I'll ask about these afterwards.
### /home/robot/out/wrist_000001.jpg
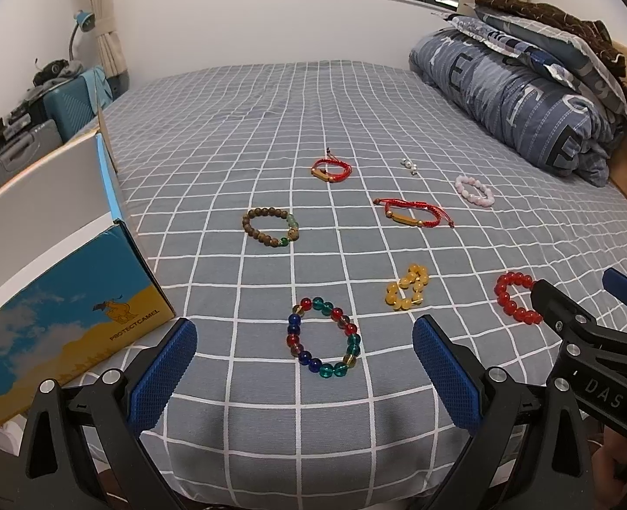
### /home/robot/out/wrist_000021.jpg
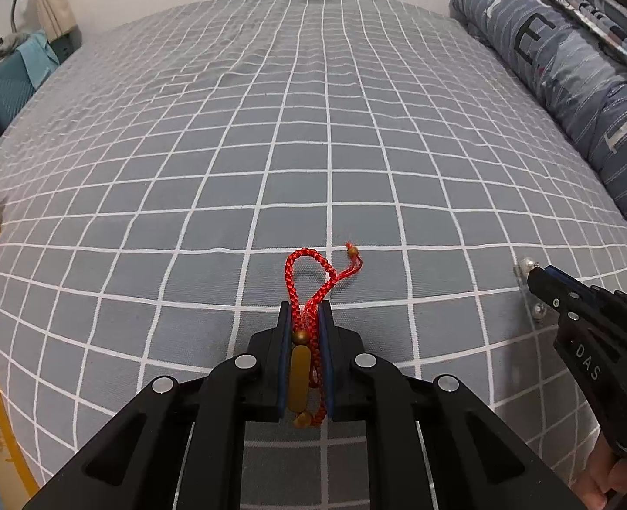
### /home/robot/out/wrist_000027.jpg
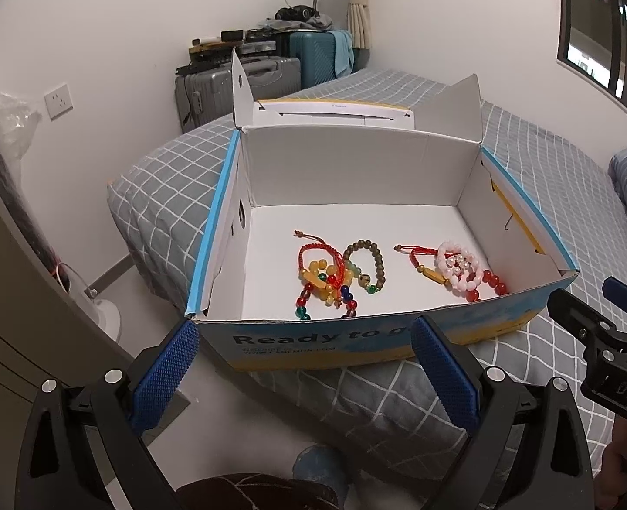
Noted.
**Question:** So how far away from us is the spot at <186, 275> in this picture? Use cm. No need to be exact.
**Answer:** Approximately 33 centimetres

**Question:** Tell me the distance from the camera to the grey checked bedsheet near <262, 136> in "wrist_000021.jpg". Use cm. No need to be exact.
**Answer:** Approximately 23 centimetres

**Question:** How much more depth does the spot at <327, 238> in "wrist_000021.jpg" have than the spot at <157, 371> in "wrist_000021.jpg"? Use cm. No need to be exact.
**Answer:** Approximately 5 centimetres

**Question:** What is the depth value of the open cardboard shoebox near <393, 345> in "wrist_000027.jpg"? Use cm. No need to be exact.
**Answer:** Approximately 19 centimetres

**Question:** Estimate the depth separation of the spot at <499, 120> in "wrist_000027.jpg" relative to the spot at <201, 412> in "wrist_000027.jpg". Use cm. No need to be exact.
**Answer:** Approximately 18 centimetres

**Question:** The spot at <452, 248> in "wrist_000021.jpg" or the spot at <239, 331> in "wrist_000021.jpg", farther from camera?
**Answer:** The spot at <452, 248> in "wrist_000021.jpg"

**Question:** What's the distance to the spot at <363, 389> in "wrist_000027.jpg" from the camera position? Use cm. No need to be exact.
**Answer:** Approximately 23 centimetres

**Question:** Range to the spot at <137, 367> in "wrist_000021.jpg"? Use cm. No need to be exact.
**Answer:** Approximately 12 centimetres

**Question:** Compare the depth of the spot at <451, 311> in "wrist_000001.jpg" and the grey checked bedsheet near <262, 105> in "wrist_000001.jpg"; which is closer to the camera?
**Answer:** The spot at <451, 311> in "wrist_000001.jpg"

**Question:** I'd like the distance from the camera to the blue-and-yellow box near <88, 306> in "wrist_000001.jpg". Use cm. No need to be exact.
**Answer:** Approximately 14 centimetres

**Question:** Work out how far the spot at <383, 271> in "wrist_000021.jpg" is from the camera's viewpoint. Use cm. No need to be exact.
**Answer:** Approximately 16 centimetres

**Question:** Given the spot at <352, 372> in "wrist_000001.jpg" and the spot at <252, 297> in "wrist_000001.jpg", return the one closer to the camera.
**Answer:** The spot at <352, 372> in "wrist_000001.jpg"

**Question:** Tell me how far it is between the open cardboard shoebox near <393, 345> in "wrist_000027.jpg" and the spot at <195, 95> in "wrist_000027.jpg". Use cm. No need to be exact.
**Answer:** Approximately 88 centimetres

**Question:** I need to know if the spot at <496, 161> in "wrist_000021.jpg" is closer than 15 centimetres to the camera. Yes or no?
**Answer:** No

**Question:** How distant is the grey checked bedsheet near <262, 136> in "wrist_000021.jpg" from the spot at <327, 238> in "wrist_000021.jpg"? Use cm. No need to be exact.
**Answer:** Approximately 13 centimetres

